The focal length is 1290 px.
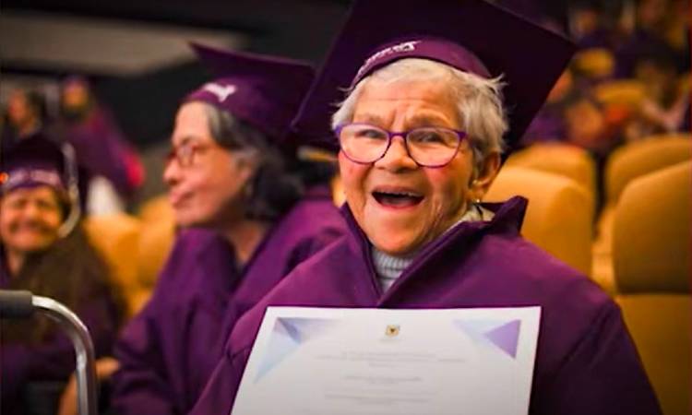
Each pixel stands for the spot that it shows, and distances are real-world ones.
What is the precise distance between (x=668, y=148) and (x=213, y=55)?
1.36m

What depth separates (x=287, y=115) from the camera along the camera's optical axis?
2.64 meters

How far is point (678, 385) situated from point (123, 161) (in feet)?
12.2

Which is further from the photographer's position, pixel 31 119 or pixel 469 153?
pixel 31 119

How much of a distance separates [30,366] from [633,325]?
4.50 feet

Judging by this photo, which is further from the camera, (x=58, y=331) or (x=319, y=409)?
(x=58, y=331)

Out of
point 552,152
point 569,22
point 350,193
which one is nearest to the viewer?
point 350,193

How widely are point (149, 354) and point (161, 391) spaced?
0.10 metres

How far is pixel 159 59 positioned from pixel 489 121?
9627mm

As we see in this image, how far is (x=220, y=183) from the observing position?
2.68 meters

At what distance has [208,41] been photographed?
9.98 metres

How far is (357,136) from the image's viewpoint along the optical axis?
1808 mm

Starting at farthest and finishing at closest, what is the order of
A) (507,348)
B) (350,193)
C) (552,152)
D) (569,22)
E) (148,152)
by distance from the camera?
1. (148,152)
2. (569,22)
3. (552,152)
4. (350,193)
5. (507,348)

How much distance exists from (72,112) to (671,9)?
3.09m

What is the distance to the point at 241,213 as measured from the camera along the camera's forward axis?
8.91ft

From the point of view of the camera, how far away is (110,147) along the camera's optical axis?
5746 mm

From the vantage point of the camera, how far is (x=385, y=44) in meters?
1.87

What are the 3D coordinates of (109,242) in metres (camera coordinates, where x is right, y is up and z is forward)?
(-0.78, -0.11, 4.27)

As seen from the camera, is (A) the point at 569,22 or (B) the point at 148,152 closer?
(A) the point at 569,22

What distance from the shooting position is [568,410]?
158 cm

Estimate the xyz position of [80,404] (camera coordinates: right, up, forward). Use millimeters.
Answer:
(-369, -274, 1789)

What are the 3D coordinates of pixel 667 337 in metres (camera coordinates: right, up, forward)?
(0.60, -0.24, 2.41)

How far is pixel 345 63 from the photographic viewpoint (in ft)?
6.37
